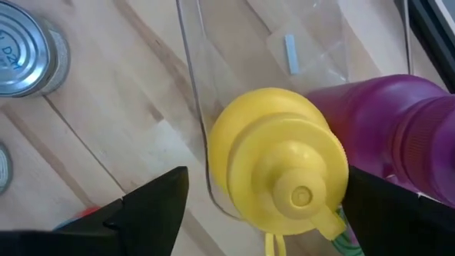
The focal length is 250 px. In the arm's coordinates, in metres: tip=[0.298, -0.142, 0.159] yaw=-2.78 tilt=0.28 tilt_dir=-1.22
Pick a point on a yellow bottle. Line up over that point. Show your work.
Yellow bottle: pixel (279, 171)
Going straight down, the gripper lands at: (268, 181)
Offset right in the picture ~ 0.001 m
Offset up in the picture ~ 0.009 m
Picture right, in the arm's axes = (cos(yaw), sin(yaw)) = (cos(-2.78), sin(-2.78)) = (-0.935, -0.354)
Picture up, in the arm's axes = (-sin(yaw), cos(yaw)) = (0.354, -0.935)
Move = offset right * picture right + offset up * picture up = 0.001 * (-0.935, -0.354) + 0.009 * (0.354, -0.935) = (0.002, -0.009) m
Target = tip + move = (0.298, -0.142) + (0.002, -0.009) = (0.300, -0.151) m
Distance to move = sqrt(0.002**2 + (-0.009)**2) = 0.009 m
Lined up before moving (within 0.02 m)? 0.009 < 0.02, so yes
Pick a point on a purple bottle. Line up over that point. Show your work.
Purple bottle: pixel (430, 138)
Going straight down, the gripper lands at: (268, 181)
Offset right in the picture ~ 0.067 m
Offset up in the picture ~ 0.019 m
Picture right, in the arm's axes = (cos(yaw), sin(yaw)) = (cos(-2.78), sin(-2.78)) = (-0.935, -0.354)
Picture up, in the arm's axes = (-sin(yaw), cos(yaw)) = (0.354, -0.935)
Move = offset right * picture right + offset up * picture up = 0.067 * (-0.935, -0.354) + 0.019 * (0.354, -0.935) = (-0.056, -0.041) m
Target = tip + move = (0.298, -0.142) + (-0.056, -0.041) = (0.242, -0.183) m
Distance to move = sqrt((-0.056)**2 + (-0.041)**2) = 0.069 m
Lined up before moving (within 0.02 m)? 0.069 >= 0.02, so no
